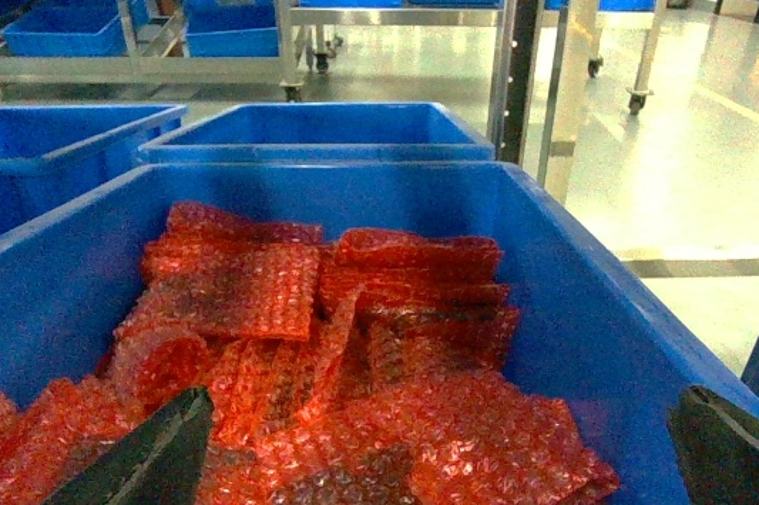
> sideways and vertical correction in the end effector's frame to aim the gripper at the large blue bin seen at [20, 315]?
To center the large blue bin seen at [20, 315] on the tool axis, the gripper moves 0.222 meters to the left and 0.114 meters down.
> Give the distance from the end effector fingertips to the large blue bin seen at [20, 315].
The large blue bin seen at [20, 315] is 0.314 meters away.
